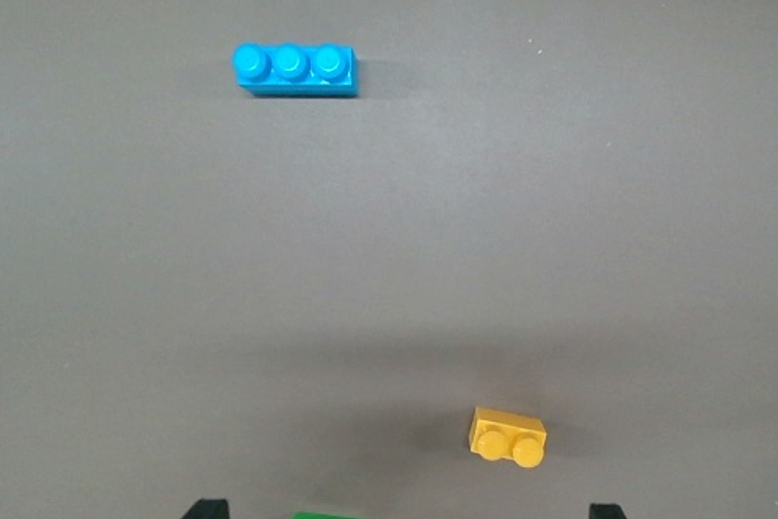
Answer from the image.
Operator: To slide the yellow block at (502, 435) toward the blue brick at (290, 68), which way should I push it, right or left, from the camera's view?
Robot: Left
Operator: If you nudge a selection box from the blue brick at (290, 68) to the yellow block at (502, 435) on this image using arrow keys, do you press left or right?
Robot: Right
